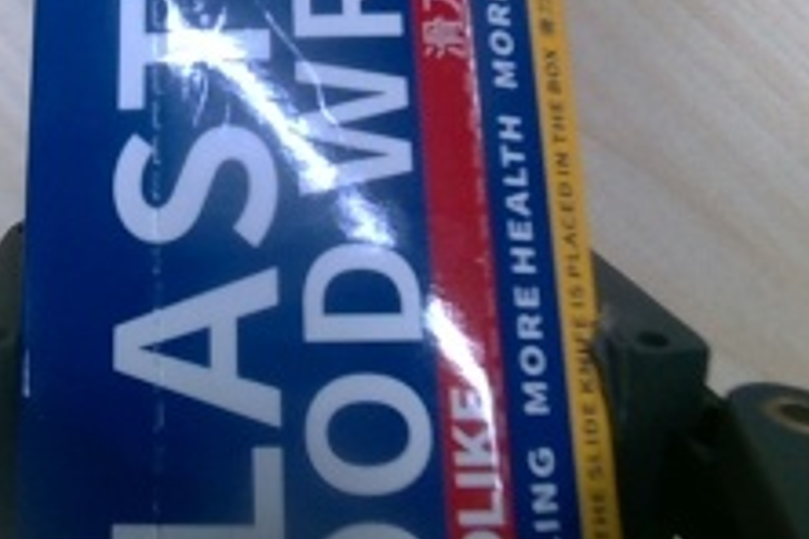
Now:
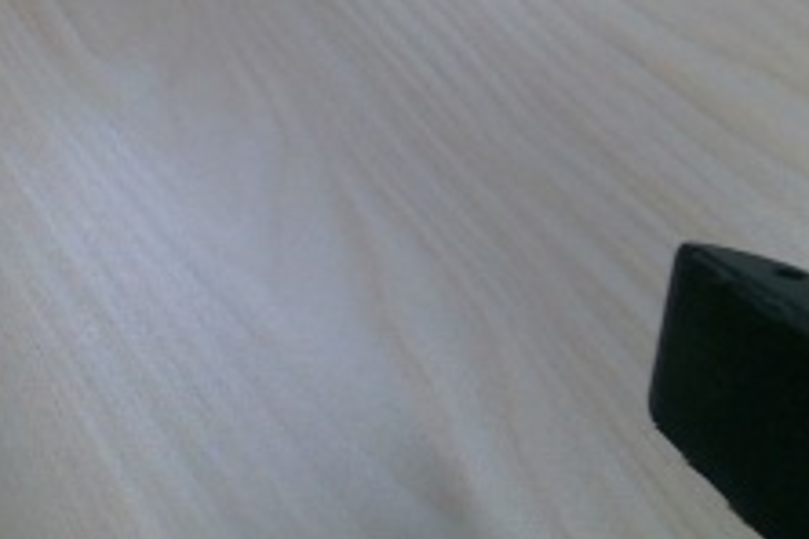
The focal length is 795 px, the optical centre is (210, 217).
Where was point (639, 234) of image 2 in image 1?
hidden
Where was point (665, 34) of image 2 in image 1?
hidden
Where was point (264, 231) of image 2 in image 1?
out of view
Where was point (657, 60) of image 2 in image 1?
hidden
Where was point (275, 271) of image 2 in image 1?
out of view
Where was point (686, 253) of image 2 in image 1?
on the gripper
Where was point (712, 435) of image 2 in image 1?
on the gripper
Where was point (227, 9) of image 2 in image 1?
out of view
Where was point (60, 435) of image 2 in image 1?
out of view
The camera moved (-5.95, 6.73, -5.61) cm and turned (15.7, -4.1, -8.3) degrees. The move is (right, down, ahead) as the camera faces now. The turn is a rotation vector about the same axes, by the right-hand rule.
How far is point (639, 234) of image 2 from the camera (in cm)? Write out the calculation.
Match in image 1: hidden, so can't triangulate
Depth ≈ 16.9 cm
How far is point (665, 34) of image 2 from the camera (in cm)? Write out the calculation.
Match in image 1: hidden, so can't triangulate
Depth ≈ 19.6 cm
